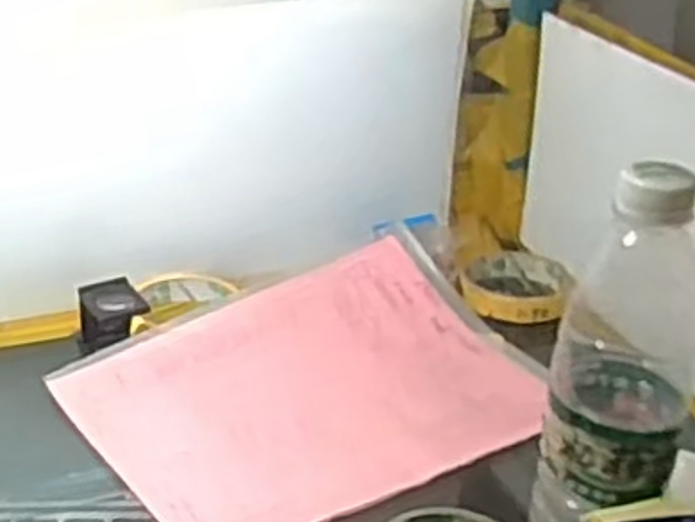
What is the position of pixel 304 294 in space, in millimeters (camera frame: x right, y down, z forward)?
(-37, 25, 830)

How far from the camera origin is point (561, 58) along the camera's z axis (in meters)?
0.865

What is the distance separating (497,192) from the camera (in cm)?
97.2

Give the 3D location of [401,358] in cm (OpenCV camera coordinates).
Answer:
(3.4, 7.0, 79.9)

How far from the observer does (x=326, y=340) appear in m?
0.804

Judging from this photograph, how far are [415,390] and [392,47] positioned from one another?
0.308m

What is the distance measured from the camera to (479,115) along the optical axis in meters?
0.951

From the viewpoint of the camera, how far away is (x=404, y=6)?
90.1 cm

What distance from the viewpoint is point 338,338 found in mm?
807

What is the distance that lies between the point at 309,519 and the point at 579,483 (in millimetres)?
159

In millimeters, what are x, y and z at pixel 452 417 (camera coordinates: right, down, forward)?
(64, 103, 733)

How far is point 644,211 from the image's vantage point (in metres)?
0.507

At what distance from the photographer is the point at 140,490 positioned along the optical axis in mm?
636

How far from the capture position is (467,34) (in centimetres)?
91.0
